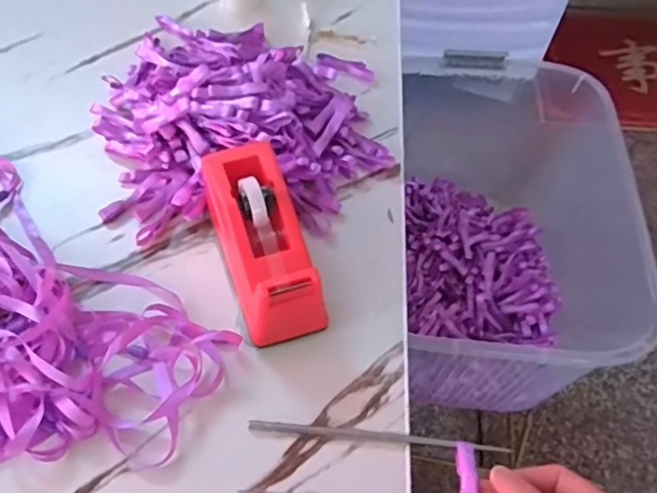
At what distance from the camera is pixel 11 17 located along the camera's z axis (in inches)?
26.25

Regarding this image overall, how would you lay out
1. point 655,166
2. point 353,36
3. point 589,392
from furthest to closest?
point 655,166 → point 589,392 → point 353,36

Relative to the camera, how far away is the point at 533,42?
65.47 inches

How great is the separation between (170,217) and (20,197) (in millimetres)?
147

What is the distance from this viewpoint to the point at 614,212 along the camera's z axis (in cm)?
75.3

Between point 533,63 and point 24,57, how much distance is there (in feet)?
4.820

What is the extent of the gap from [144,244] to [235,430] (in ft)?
0.619

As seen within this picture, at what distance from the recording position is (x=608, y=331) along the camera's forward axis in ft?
2.383

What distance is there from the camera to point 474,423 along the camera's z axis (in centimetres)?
115.9

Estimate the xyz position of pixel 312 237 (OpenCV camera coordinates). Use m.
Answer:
(-0.016, -0.007, 0.484)

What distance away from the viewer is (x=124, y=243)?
1.517ft

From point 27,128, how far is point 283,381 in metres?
0.409

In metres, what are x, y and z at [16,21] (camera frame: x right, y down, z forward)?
(-0.383, -0.273, 0.665)

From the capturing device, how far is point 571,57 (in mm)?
2042

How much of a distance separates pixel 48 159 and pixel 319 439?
1.241 ft

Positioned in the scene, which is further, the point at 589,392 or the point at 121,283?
the point at 589,392

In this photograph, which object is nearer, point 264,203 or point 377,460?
point 377,460

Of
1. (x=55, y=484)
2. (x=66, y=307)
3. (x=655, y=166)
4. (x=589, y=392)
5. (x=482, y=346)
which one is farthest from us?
(x=655, y=166)

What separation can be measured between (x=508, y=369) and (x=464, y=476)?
405 millimetres

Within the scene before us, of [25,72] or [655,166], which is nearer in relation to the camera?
[25,72]

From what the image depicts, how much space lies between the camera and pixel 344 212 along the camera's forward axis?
49.8 centimetres

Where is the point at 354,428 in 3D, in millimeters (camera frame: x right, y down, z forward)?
(18, 130, 377)

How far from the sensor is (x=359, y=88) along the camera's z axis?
608mm
